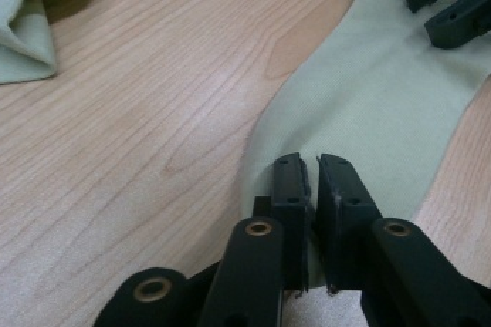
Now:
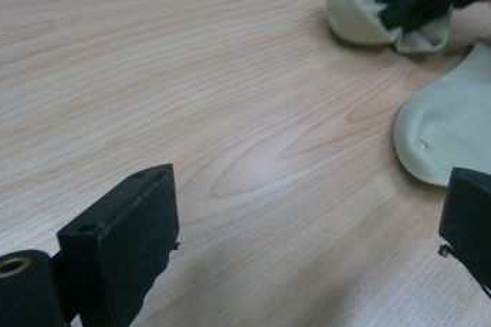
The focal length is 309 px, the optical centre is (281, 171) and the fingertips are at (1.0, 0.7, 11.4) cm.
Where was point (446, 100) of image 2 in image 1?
[323, 94]
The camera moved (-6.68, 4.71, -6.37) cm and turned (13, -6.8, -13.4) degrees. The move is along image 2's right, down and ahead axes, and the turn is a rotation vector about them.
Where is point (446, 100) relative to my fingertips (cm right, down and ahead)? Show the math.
Same point in image 1: (323, 94)
Lens distortion: small
With the camera's turn undone = (323, 94) rotated by (-13, 6.8, 13.4) degrees = (368, 180)
Parallax in y = 180 − 100 = 80 px
Pixels from centre = 180 − 171 = 9 px
Depth = (focal length × move down − pixels from centre × move ahead) / parallax = (309 × 4.71 − 9 × (-6.37)) / 80 = (1455.39 − (-57.33)) / 80 = 1512.72 / 80 = 18.9 cm
Right of the camera = (x − centre x) × depth / focal length = (446 − 281) × 18.9 / 309 = 10.1 cm
Down from the camera = (y − centre y) × depth / focal length = (100 − 171) × 18.9 / 309 = -4.3 cm
From the fingertips = (right, down, depth) − fingertips = (10.1, -4.3, 18.9) − (1.0, 0.7, 11.4) = (9.1, -5.0, 7.5) cm
Would closing now pinch that exact spot? no
